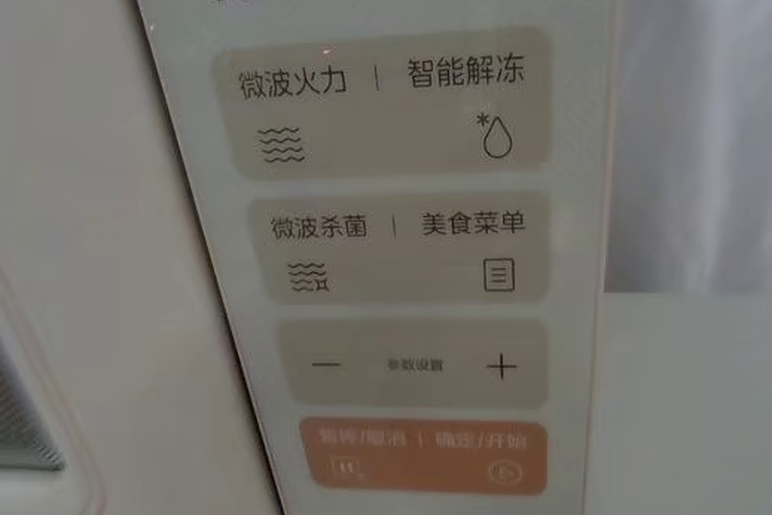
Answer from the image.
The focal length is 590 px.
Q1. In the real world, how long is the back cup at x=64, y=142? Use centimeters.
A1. No back cup visible.

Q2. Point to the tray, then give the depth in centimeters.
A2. Tray not visible.

